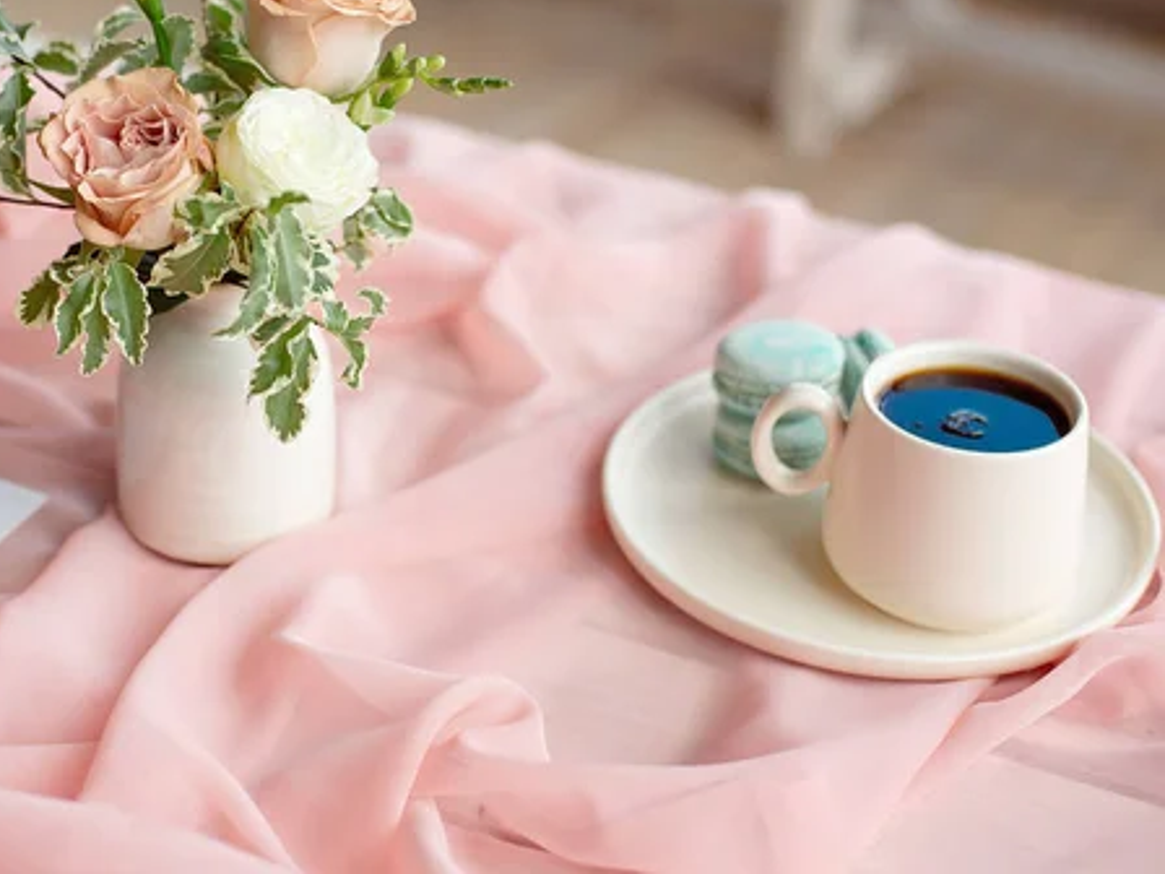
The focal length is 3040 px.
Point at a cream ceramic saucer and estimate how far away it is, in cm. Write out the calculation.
Position in the image: (791, 576)
Endpoints: (609, 513), (1124, 612)
Size in the image = √((1124 - 609)² + (612 - 513)²) = 524 px
True size ≈ 17.7 cm
Distance = focal length × true size / size in the image = 3040 × 17.7 / 524 = 102.7 cm
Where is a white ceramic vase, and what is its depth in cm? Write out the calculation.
Position in the image: (214, 443)
Endpoints: (175, 308), (248, 550)
Size in the image = √((248 - 175)² + (550 - 308)²) = 253 px
True size ≈ 8.5 cm
Distance = focal length × true size / size in the image = 3040 × 8.5 / 253 = 102.1 cm
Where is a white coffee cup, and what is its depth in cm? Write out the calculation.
Position in the image: (942, 498)
Endpoints: (755, 420), (1077, 557)
Size in the image = √((1077 - 755)² + (557 - 420)²) = 350 px
True size ≈ 11.3 cm
Distance = focal length × true size / size in the image = 3040 × 11.3 / 350 = 98.1 cm
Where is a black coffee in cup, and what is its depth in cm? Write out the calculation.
Position in the image: (976, 409)
Endpoints: (880, 399), (1072, 422)
Size in the image = √((1072 - 880)² + (422 - 399)²) = 193 px
True size ≈ 6.3 cm
Distance = focal length × true size / size in the image = 3040 × 6.3 / 193 = 99.2 cm
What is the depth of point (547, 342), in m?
1.17
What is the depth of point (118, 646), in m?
1.00
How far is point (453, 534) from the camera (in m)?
1.05
